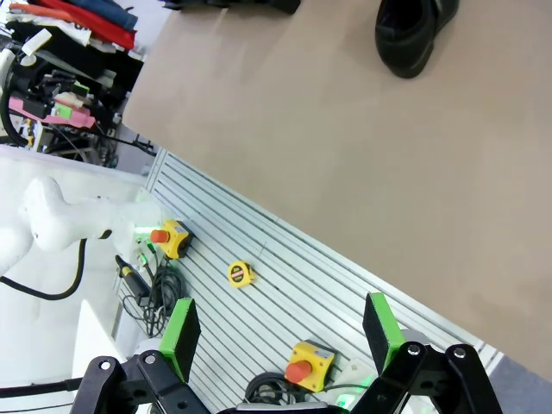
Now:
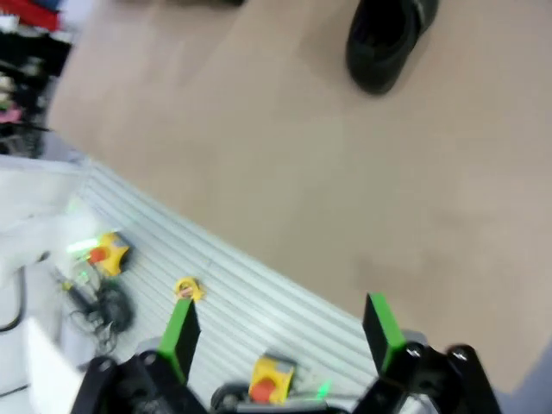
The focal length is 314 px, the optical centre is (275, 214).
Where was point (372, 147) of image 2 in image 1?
[406, 122]
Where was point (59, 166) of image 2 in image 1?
[130, 176]
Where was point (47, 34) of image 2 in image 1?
[124, 51]
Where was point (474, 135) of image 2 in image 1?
[500, 107]
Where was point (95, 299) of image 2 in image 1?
[150, 284]
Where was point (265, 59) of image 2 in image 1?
[314, 56]
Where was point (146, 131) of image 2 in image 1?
[211, 121]
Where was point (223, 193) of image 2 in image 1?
[275, 170]
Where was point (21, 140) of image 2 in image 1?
[95, 152]
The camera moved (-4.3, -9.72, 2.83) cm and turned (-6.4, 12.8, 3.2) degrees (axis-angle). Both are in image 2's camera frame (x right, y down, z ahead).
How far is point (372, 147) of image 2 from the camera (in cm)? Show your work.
Match in image 1: (406, 122)
Lens distortion: too large to triangulate
Depth by eye ≈ 39.7 cm
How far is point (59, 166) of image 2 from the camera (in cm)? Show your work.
Match in image 1: (130, 176)
Lens distortion: too large to triangulate
Depth by eye ≈ 167.3 cm
